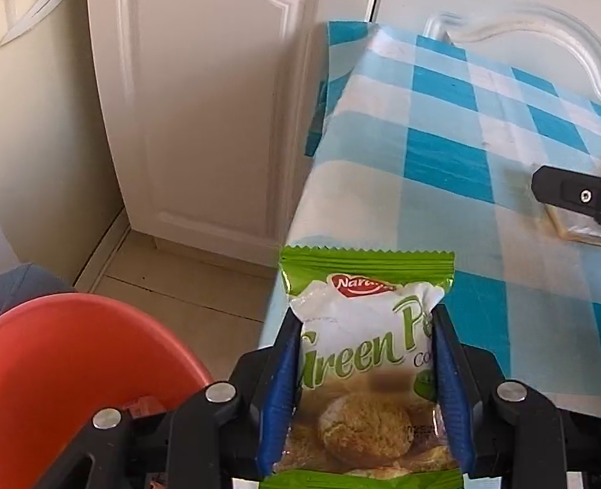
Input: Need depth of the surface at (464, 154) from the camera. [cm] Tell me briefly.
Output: The surface at (464, 154) sits 23.2cm from the camera.
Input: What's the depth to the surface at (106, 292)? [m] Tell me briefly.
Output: From where the picture was taken, the surface at (106, 292) is about 0.791m away.
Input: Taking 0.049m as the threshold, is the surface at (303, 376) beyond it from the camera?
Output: yep
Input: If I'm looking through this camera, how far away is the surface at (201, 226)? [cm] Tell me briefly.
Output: Measured from the camera, the surface at (201, 226) is 72.0cm away.
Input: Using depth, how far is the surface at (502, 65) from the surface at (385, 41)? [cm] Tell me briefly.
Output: Going straight from the surface at (502, 65) to the surface at (385, 41) covers 14.4cm.
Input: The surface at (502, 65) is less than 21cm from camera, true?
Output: nope
